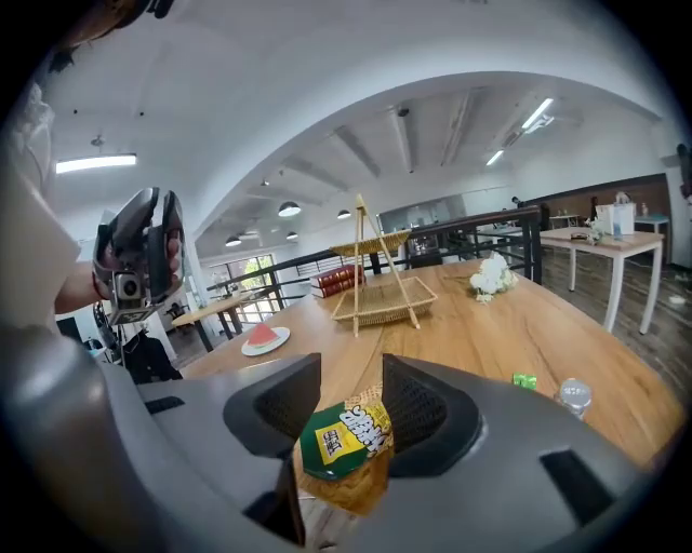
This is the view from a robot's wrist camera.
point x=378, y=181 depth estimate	6.15m.
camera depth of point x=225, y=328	1.79m.
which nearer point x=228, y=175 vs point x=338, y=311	Point x=338, y=311.
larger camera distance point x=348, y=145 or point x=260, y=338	Point x=348, y=145.
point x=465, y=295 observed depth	0.43m.
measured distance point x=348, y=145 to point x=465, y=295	4.73m.
